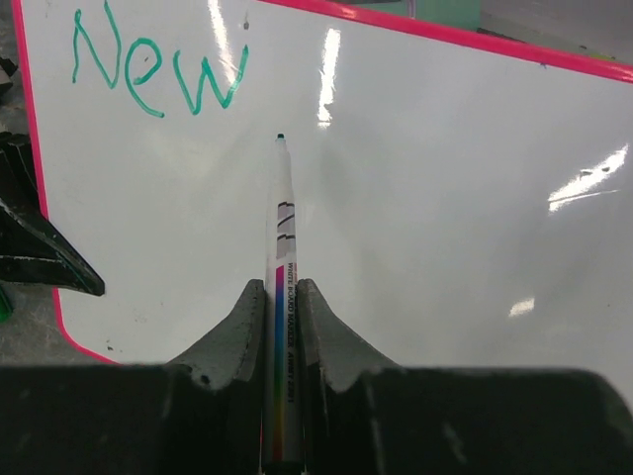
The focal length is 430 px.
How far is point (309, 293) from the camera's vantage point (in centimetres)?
12.8

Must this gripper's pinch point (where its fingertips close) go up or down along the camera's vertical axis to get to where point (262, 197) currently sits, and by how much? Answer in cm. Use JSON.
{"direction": "up", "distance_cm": 4.0}

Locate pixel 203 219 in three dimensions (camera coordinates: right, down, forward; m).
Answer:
(-0.070, -0.011, 0.260)

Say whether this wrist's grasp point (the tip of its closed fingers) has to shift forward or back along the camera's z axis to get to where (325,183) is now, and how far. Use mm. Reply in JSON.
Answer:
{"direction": "forward", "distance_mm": 79}

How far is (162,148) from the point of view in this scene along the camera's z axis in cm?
24.7

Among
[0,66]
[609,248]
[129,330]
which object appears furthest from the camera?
[129,330]

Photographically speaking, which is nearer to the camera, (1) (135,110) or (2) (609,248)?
(2) (609,248)

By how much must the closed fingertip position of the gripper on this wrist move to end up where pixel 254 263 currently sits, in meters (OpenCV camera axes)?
(-0.027, -0.002, 0.114)

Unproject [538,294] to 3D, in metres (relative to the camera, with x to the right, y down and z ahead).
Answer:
(0.111, 0.029, 0.221)

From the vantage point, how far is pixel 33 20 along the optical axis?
0.233 m

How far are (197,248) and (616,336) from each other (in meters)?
0.235

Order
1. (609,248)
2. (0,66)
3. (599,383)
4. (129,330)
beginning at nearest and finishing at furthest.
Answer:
(599,383), (609,248), (0,66), (129,330)

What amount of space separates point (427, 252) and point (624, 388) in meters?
0.124

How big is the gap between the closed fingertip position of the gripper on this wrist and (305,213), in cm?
9.5

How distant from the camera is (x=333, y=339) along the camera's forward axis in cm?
9.3

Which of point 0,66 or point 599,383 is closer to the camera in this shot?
point 599,383

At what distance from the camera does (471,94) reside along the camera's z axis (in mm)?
191

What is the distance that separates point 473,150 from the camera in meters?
0.201

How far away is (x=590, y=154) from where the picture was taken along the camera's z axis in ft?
0.621

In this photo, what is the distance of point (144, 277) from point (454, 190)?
8.38 inches

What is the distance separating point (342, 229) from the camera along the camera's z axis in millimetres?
236

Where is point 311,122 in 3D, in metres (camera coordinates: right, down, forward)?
(-0.003, -0.058, 0.216)

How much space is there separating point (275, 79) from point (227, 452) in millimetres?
188

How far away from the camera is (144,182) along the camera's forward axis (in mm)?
260

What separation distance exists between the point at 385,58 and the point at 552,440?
0.188 m

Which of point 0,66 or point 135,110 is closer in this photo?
point 135,110

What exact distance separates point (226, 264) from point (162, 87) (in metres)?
0.111
